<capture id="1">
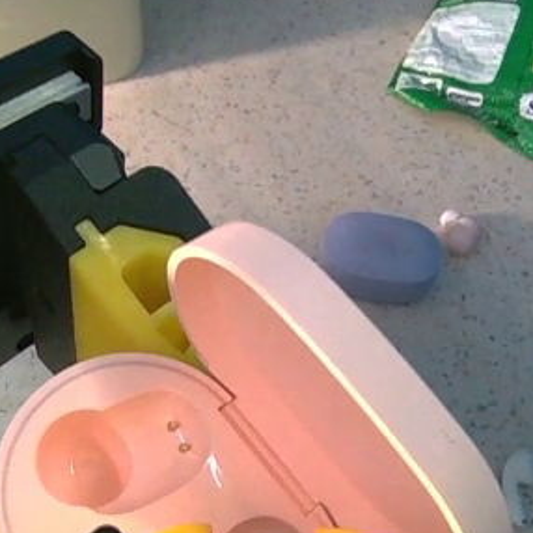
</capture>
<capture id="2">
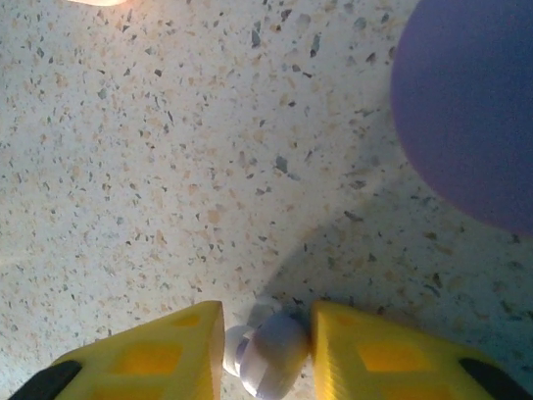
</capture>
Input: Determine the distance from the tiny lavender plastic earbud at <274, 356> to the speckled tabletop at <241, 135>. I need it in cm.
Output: 5.4
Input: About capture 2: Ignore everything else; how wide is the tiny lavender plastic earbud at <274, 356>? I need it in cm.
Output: 2.0
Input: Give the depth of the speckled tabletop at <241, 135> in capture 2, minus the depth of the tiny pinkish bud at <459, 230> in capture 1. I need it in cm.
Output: -28.3
